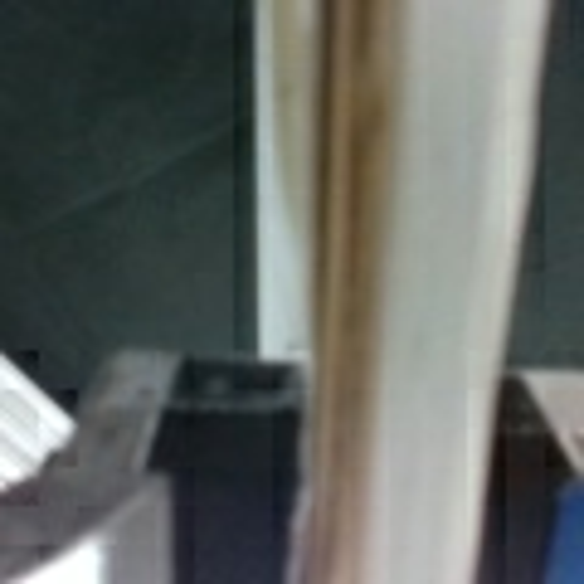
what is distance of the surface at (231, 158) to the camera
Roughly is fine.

I'd say 0.51 m.

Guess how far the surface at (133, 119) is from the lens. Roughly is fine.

Looks like 0.50 m.

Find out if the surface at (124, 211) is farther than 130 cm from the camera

no

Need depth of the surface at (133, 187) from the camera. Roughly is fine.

Approximately 0.54 m.

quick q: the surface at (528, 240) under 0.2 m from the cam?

no

